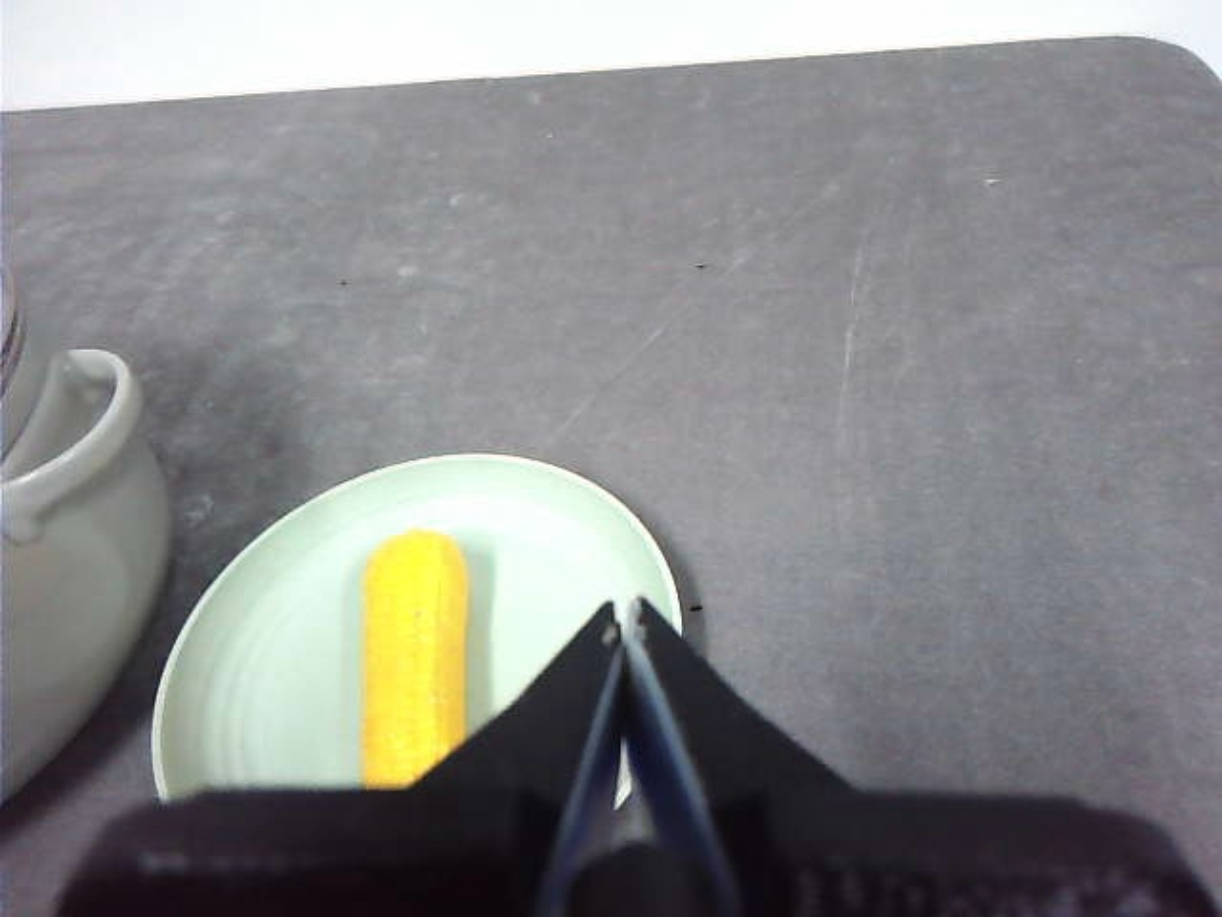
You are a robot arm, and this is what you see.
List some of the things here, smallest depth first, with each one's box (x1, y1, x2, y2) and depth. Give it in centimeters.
gray ceramic pot: [0, 350, 170, 797]; 30.8 cm
yellow corn cob: [363, 531, 468, 787]; 33.4 cm
light green plate: [153, 455, 682, 799]; 35.0 cm

